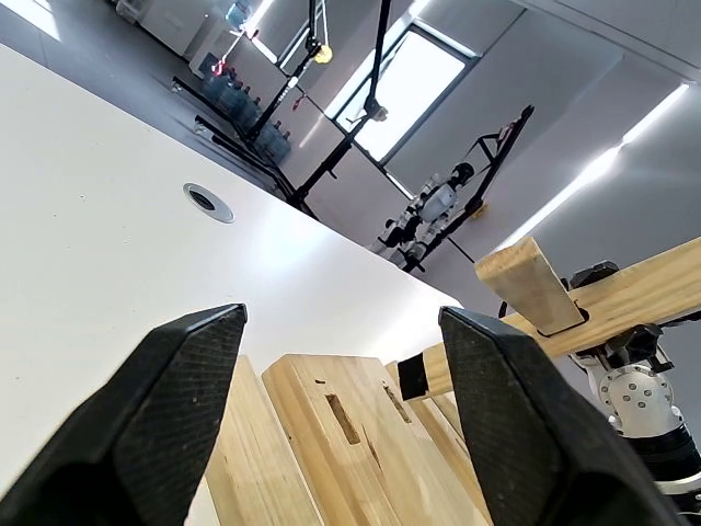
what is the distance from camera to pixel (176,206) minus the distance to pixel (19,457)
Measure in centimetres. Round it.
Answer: ~20 centimetres
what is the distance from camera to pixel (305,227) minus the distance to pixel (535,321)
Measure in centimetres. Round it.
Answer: ~35 centimetres
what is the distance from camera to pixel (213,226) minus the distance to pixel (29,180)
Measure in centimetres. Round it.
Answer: ~13 centimetres
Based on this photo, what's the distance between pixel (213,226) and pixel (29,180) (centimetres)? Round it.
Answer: ~15 centimetres
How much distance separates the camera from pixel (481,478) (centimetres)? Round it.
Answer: ~8 centimetres
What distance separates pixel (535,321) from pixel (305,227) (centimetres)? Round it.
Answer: ~42 centimetres
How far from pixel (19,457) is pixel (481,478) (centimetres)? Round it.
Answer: ~16 centimetres
